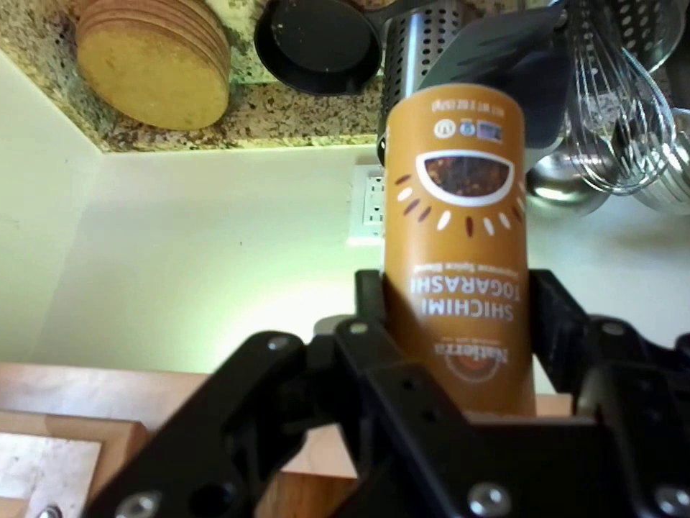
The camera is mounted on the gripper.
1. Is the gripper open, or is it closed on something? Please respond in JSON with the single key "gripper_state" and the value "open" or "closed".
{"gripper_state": "closed"}
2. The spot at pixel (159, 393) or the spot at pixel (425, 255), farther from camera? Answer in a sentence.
The spot at pixel (159, 393) is further away.
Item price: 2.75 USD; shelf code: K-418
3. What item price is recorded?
The recorded item price is 2.75 USD.
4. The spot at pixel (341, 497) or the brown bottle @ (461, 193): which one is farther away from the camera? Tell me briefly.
Farther: the spot at pixel (341, 497)
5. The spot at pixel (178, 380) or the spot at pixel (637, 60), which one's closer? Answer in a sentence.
The spot at pixel (178, 380) is the nearer one.
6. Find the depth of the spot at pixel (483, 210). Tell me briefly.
6.0 in, roughly.
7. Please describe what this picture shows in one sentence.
In an upside-down view of a kitchen, a black gripper holds an orange-brown container of shichimi togarashi spice blend in front of a pale wall, with cooking utensils and a speckled counter at the top of the image.
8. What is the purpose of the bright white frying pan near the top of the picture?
The frying pan is black, not white.
